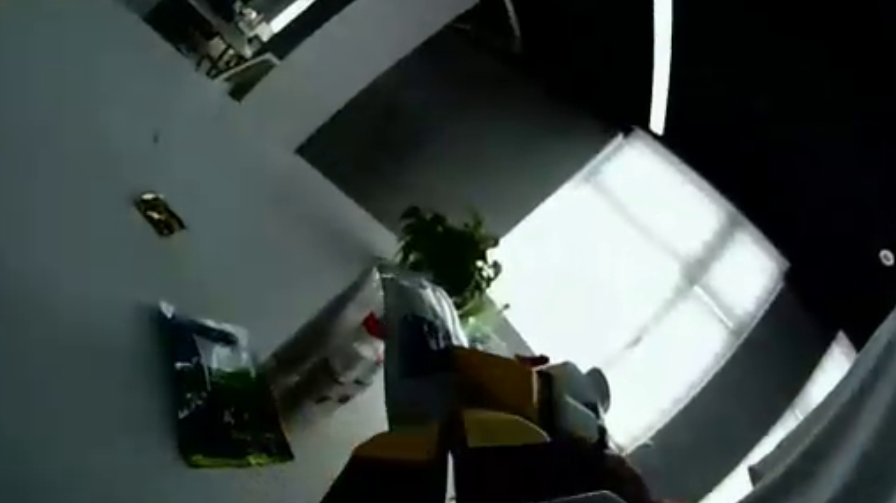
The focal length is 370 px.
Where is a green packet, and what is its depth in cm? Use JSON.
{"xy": [230, 427], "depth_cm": 25.3}
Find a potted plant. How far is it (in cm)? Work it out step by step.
Position in the image: (448, 251)
Endpoints: (407, 211), (490, 284)
Span in the image = sqrt((490 - 407)^2 + (284 - 211)^2) = 111 px
Real span ≈ 36.0 cm
Distance = focal length * real span / span in the image = 370 * 36.0 / 111 = 120.0 cm
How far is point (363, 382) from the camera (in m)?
0.351
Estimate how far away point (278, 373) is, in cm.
34.0
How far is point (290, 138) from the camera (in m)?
2.945
